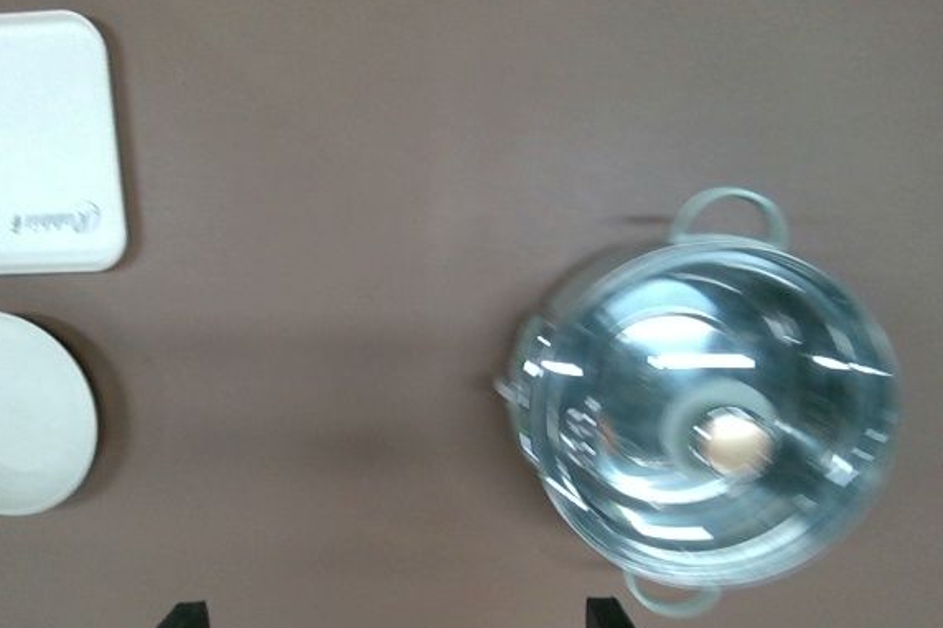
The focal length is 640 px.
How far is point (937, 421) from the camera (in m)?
0.545
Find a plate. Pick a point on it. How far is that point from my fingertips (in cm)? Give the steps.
Where the fingertips would meet: at (398, 610), depth ≈ 16.4 cm
Plate: at (0, 412), depth ≈ 62.3 cm
Forward = object depth - fingertip depth = 62.3 - 16.4 = 45.9 cm
Right of the fingertips ≈ -42.3 cm
Down from the fingertips ≈ -2.6 cm
Straight-line distance = sqrt(forward^2 + right^2 + down^2) = sqrt(45.9^2 + (-42.3)^2 + (-2.6)^2) = 62.5 cm
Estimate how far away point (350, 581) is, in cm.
62.3
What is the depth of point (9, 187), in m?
0.582
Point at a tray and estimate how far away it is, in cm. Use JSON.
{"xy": [7, 145], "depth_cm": 57.5}
